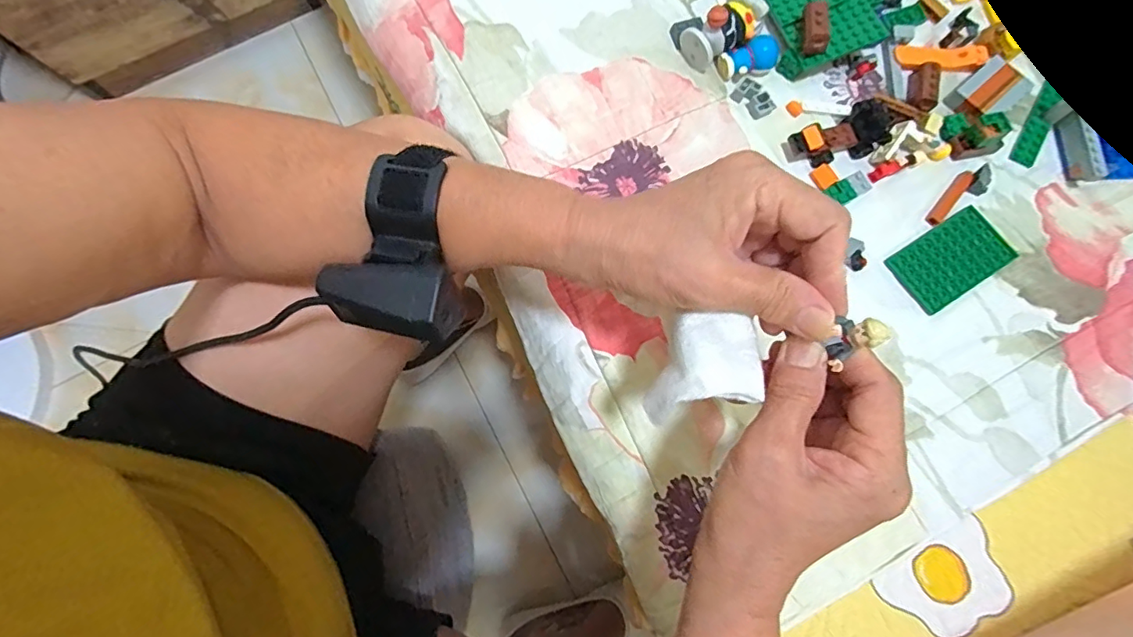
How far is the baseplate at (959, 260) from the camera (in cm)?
37.9
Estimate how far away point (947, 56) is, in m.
0.41
